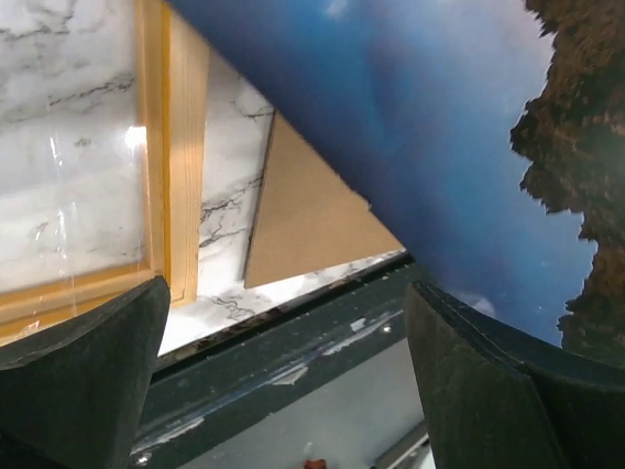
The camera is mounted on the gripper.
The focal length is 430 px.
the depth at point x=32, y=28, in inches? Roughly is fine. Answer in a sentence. The distance from the camera to point x=32, y=28 is 5 inches.
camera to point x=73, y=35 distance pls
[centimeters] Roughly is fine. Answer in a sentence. The camera is separated from point x=73, y=35 by 14 centimeters.
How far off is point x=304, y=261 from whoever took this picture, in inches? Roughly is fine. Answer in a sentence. The depth of point x=304, y=261 is 11 inches.
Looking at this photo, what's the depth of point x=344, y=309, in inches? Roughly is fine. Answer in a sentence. Relative to the camera, point x=344, y=309 sits at a depth of 15 inches.
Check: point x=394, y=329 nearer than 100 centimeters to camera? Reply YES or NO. YES
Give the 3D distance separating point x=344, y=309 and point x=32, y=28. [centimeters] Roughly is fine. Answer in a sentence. The Euclidean distance from point x=344, y=309 to point x=32, y=28 measures 29 centimeters.
